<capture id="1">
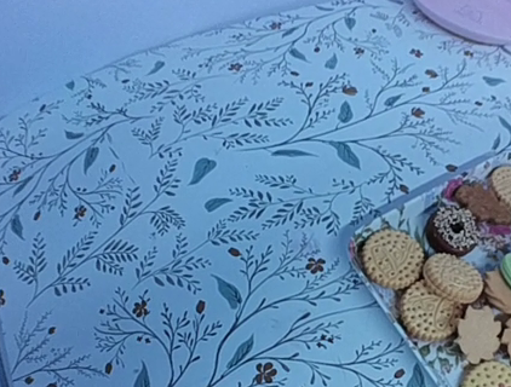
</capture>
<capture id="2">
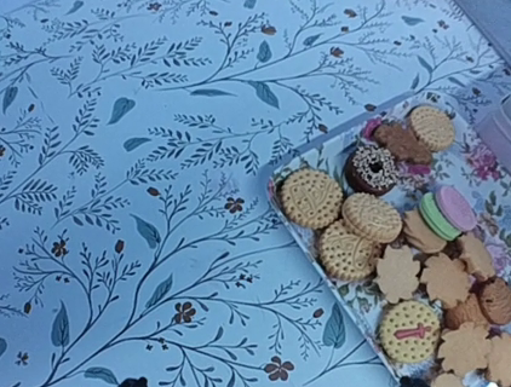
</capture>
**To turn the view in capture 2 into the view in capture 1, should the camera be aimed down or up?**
up

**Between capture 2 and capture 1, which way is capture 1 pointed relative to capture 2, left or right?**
left

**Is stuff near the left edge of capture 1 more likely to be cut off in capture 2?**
yes

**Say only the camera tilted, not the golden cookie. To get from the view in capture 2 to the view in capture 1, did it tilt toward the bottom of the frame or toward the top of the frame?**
toward the top of the frame

